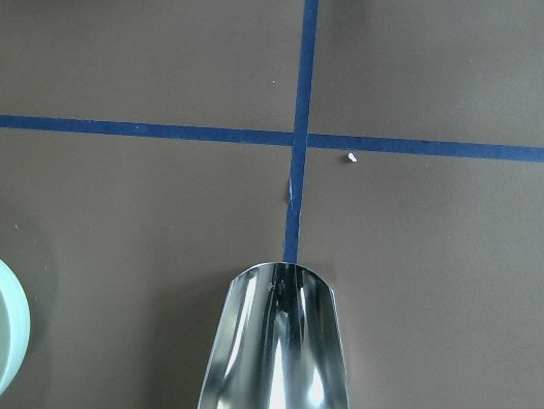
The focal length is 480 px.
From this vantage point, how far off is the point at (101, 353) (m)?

approximately 0.36m

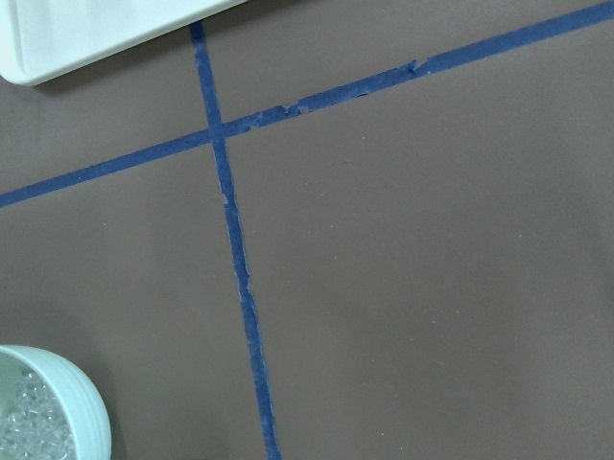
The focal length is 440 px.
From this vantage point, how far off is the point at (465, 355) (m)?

approximately 0.25m

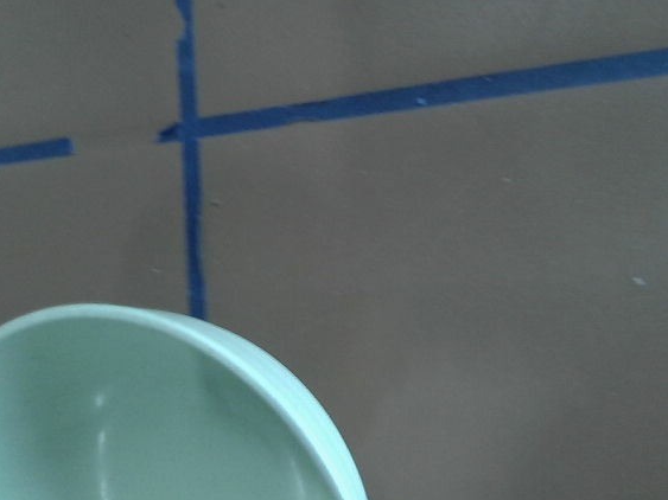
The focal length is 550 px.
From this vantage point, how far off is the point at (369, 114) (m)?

approximately 0.27m

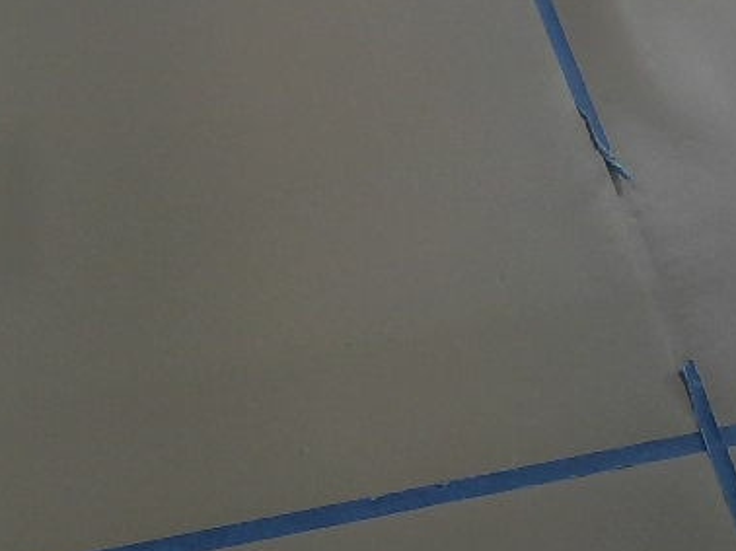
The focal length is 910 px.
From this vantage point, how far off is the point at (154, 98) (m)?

approximately 0.53m

